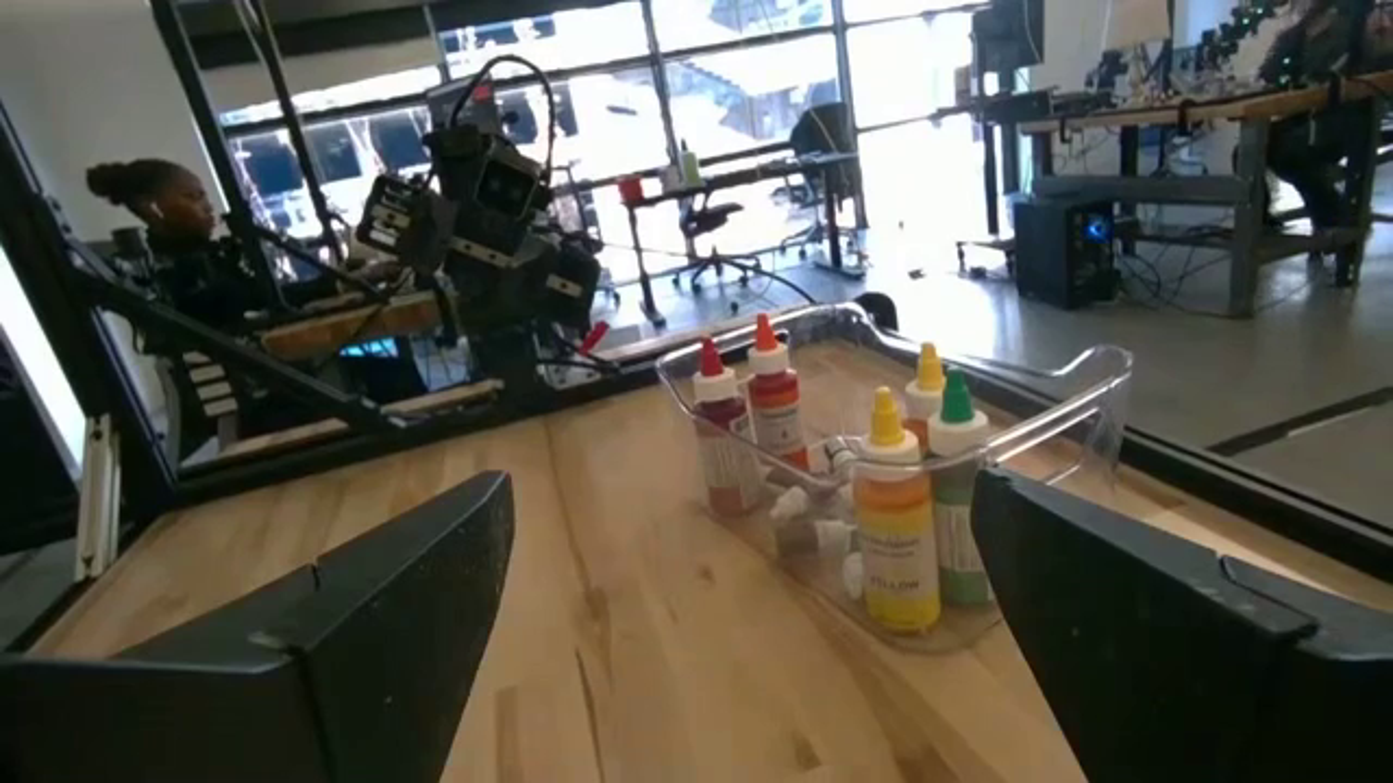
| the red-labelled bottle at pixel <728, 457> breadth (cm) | 3.6 |
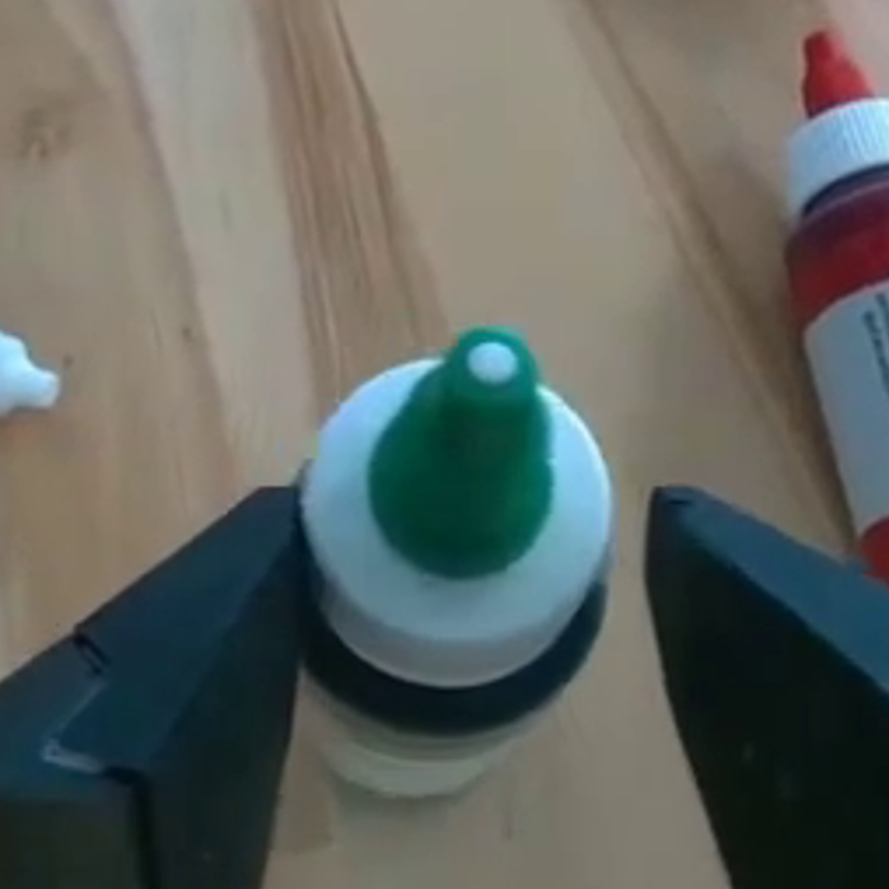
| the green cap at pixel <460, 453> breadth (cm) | 1.5 |
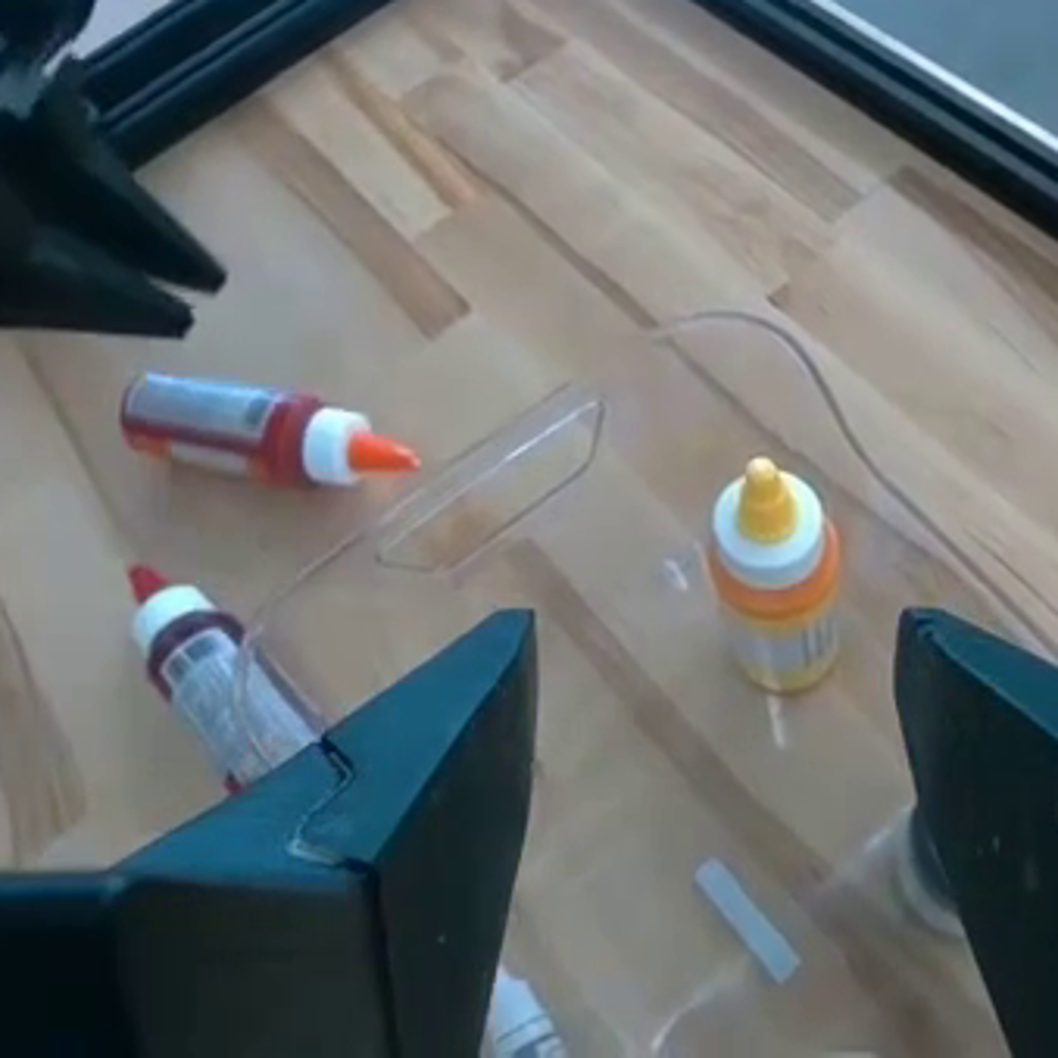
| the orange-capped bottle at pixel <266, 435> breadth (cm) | 3.4 |
